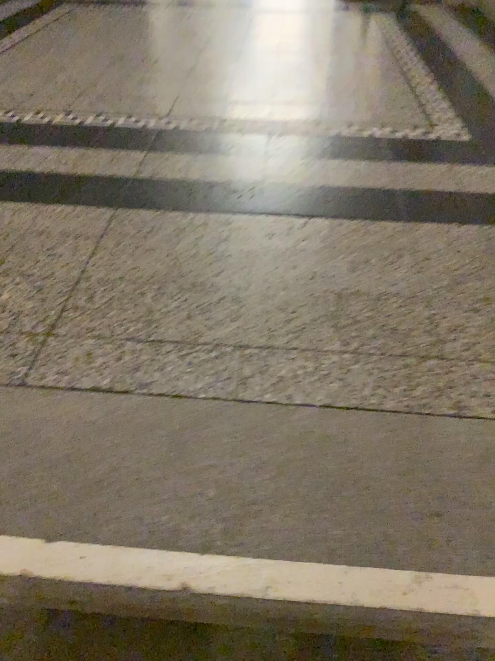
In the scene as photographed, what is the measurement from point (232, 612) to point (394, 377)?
0.51 metres

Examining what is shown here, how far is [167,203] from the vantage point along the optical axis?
5.26ft

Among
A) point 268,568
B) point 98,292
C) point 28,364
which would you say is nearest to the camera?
point 268,568

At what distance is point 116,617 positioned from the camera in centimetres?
81

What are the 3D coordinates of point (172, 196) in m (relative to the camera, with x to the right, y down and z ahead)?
(-0.22, -0.38, 1.64)

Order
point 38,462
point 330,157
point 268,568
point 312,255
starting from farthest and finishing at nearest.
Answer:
1. point 330,157
2. point 312,255
3. point 38,462
4. point 268,568

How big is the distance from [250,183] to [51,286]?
0.71 metres

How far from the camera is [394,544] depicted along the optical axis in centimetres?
79

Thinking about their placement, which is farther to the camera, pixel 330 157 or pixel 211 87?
pixel 211 87

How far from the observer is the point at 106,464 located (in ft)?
2.86

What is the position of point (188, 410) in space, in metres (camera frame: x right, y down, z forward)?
(-0.10, 0.15, 0.97)

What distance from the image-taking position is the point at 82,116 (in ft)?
7.18

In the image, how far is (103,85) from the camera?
8.27 feet

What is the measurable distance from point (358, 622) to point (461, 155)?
64.5 inches

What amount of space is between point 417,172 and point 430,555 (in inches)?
52.0

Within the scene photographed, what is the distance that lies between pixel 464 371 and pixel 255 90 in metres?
1.86

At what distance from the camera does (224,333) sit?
1.14 m

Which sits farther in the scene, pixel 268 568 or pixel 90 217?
pixel 90 217

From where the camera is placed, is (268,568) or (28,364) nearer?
(268,568)

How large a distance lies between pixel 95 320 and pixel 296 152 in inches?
41.8

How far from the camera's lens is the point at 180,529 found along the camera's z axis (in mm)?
789

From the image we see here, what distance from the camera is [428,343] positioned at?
1.11 metres

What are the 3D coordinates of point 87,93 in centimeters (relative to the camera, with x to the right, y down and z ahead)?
(-71, -102, 243)
